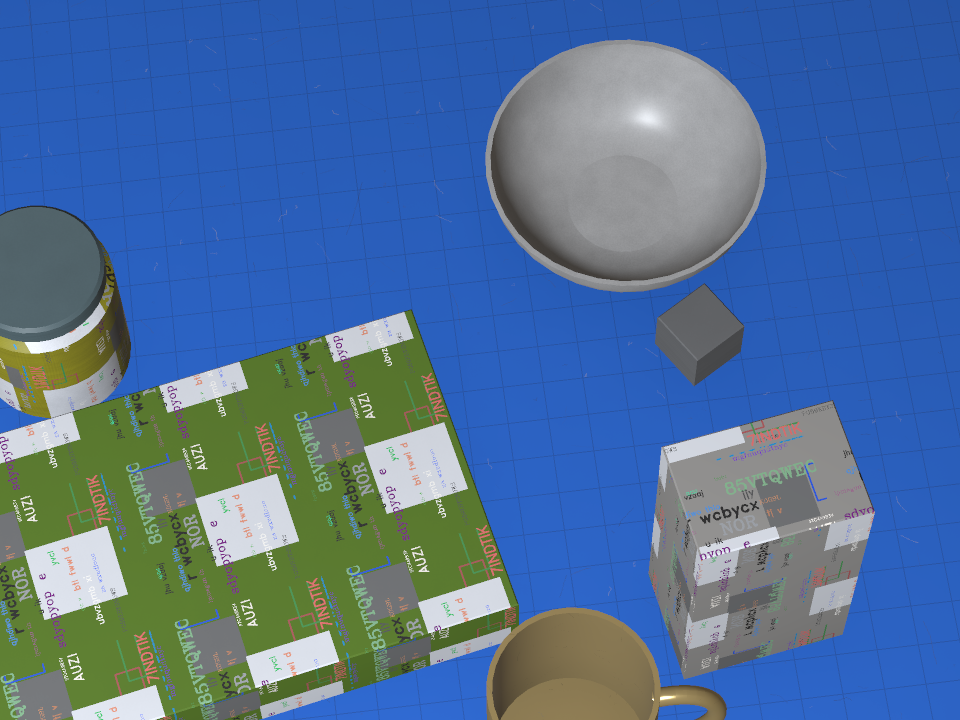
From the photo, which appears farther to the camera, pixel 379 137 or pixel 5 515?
pixel 379 137

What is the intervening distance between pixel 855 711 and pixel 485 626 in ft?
0.676

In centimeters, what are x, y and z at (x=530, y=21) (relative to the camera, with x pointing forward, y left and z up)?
(191.7, -3.0, 20.3)

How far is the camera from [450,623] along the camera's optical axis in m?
1.698

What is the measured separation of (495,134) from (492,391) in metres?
0.147

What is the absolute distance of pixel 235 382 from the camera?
176.0 centimetres

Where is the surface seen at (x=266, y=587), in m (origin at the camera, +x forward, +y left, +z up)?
(1.708, 0.114, -0.122)

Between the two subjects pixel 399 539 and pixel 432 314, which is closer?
pixel 399 539

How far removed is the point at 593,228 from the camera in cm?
185.2

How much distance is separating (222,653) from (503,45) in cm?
43.4

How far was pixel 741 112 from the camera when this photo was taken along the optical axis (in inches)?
72.15

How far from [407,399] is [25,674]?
0.839ft

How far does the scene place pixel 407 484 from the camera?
68.21 inches

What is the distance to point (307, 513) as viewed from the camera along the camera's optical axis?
172.6cm

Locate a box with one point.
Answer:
[758, 538]

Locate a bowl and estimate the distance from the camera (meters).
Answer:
(625, 165), 1.870 meters

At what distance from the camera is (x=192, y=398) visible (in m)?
1.756

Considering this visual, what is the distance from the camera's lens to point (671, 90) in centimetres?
186.2

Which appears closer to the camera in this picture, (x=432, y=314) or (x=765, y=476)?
(x=765, y=476)
